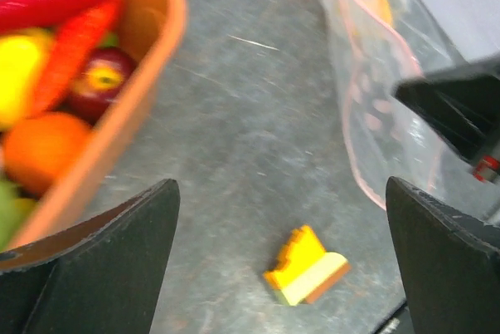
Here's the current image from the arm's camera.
<question>Robot self-check: advance 0.5 m in gripper direction; still short of the orange oval tub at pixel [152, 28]? Answer yes or no.</question>
<answer>no</answer>
<question>Looking at the image, does the orange oval tub sit to the right of the end effector? Answer yes or no.</question>
<answer>no</answer>
